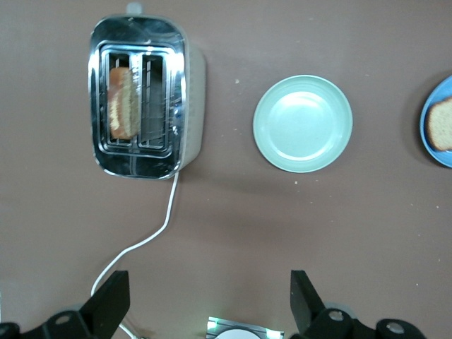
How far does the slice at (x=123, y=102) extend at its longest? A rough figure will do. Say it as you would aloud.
ten centimetres

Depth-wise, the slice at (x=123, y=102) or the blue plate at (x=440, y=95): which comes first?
the slice

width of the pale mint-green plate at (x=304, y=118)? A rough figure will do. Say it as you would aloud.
twenty centimetres

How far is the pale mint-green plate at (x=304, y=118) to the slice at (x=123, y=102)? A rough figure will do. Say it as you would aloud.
thirty-six centimetres

